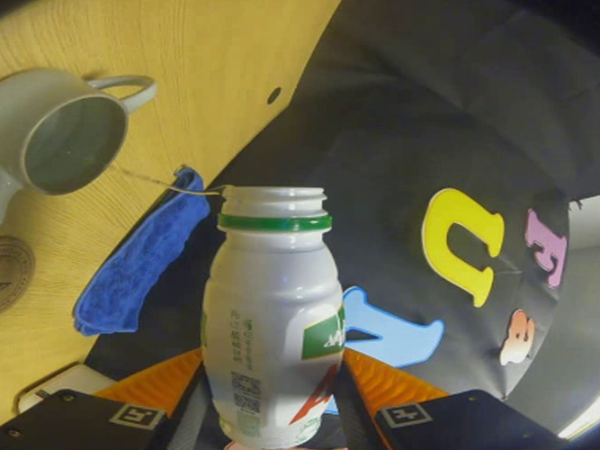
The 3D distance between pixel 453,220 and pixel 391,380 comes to 64.4cm.
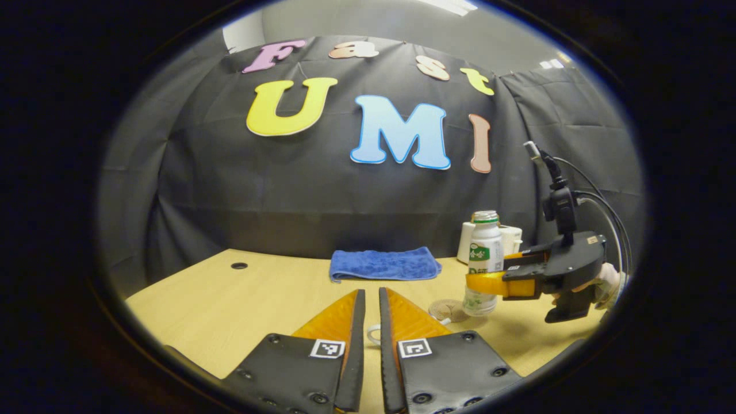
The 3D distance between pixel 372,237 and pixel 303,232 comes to 24.4cm.
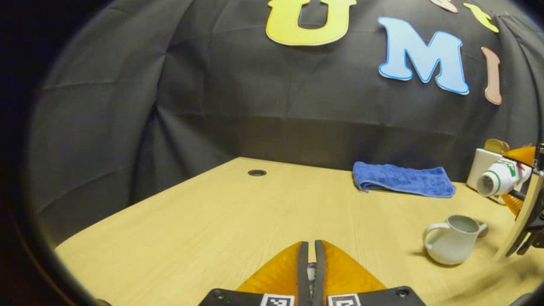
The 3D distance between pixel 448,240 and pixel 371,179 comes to 33.5cm.
